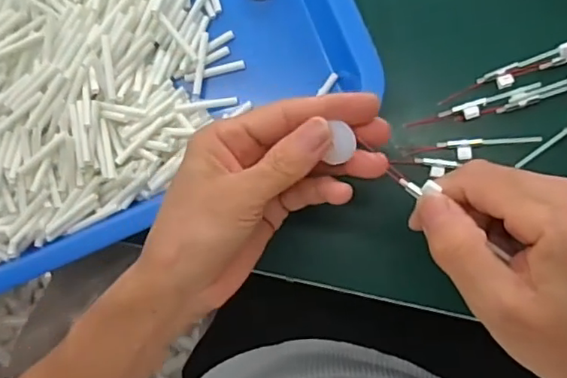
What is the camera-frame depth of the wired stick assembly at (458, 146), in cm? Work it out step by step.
Opposite edges: (393, 152), (543, 137)
Physical size across the line of sight ≈ 9.2 cm
Size in pixels = √((543 - 393)² + (152 - 137)²) = 151 px
Focal length ≈ 560 px
Depth = focal length × physical size / size in pixels = 560 × 9.2 / 151 = 34.1 cm
